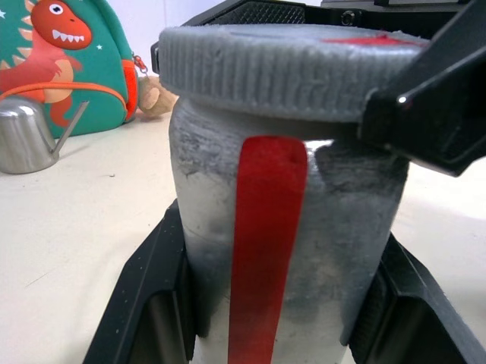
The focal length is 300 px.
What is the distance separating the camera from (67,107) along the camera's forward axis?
1.398 ft

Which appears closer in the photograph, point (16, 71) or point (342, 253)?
point (342, 253)

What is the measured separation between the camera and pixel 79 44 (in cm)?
41.2

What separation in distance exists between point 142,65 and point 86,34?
100 millimetres

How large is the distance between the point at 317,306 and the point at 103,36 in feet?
1.583

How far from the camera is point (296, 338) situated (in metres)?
0.063

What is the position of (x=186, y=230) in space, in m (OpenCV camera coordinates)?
(-0.012, 0.010, 0.063)

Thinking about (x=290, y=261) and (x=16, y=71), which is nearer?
(x=290, y=261)

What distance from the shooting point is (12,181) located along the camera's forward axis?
1.135 ft

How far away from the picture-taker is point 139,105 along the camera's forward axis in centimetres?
50.8

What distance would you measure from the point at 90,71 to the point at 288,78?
46.3cm

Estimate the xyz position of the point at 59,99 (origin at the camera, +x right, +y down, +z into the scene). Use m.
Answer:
(-0.258, -0.118, 0.418)

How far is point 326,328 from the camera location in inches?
2.50

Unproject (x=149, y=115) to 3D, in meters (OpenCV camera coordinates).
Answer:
(-0.180, -0.131, 0.582)

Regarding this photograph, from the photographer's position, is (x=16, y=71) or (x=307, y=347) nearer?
(x=307, y=347)

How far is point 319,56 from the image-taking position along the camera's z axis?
0.050 meters

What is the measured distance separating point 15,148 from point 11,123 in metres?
0.031

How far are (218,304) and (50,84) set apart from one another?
1.507 ft

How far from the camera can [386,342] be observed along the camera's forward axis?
0.060 metres

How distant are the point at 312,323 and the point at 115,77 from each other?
1.572 ft

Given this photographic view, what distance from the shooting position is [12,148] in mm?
344
